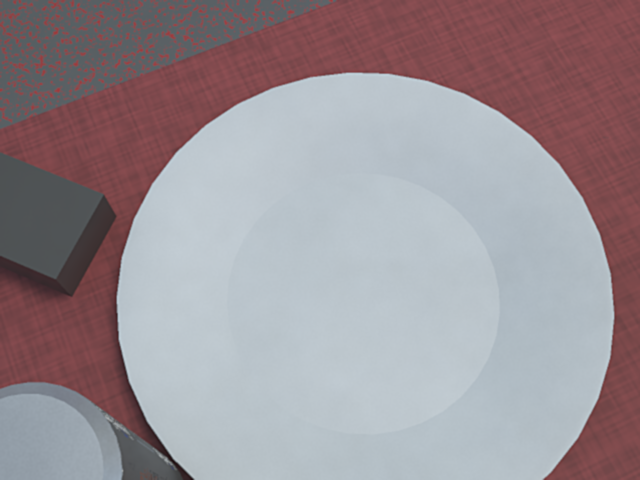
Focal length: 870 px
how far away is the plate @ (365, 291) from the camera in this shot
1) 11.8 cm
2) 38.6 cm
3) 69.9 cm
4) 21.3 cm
2
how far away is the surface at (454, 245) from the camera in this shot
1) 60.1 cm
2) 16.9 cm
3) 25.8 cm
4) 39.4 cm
4
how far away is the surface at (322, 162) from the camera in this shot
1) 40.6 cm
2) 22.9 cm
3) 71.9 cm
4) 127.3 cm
1
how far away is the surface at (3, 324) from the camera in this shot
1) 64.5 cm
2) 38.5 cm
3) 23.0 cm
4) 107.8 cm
2
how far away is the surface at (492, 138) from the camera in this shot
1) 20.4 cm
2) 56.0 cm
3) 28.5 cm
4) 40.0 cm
4
